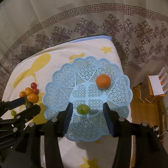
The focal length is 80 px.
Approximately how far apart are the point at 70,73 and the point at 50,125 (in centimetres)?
18.8

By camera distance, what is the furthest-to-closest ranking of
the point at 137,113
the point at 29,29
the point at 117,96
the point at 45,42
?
1. the point at 137,113
2. the point at 45,42
3. the point at 29,29
4. the point at 117,96

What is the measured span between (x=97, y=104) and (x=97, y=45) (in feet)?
0.813

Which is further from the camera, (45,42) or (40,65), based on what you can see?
(45,42)

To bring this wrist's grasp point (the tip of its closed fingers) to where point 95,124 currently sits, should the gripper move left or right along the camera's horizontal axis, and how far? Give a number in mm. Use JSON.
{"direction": "right", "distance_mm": 21}

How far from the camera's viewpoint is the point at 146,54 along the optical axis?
1.133ft

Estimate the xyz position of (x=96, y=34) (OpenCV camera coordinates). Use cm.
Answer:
(7.2, -29.8, 40.3)

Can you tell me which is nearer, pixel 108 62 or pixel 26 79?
pixel 108 62

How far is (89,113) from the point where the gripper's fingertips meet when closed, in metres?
0.078

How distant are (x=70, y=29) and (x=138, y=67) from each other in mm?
519

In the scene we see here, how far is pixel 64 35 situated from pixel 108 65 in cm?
37.5

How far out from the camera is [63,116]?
0.085 meters

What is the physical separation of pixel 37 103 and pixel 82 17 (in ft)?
1.513

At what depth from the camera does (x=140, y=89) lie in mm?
805

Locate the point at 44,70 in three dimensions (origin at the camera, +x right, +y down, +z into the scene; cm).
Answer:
(-18.8, -6.4, 34.0)

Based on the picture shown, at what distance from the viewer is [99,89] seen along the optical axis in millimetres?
222

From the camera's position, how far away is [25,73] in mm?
385

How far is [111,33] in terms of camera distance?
388mm

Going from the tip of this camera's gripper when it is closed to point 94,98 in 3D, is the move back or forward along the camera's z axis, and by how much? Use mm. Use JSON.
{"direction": "forward", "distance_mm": 81}

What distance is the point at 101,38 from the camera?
343 millimetres

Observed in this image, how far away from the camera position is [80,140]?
12.6 centimetres

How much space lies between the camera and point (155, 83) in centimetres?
56.4

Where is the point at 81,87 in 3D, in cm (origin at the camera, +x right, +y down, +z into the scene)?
(-0.7, 1.2, 23.7)

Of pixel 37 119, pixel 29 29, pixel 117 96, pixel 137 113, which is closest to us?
pixel 117 96

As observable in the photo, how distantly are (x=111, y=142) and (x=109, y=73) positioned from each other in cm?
18.3

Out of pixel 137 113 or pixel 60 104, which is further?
pixel 137 113

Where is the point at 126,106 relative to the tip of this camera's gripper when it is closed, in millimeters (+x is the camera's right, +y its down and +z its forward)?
(80, 8, 13)
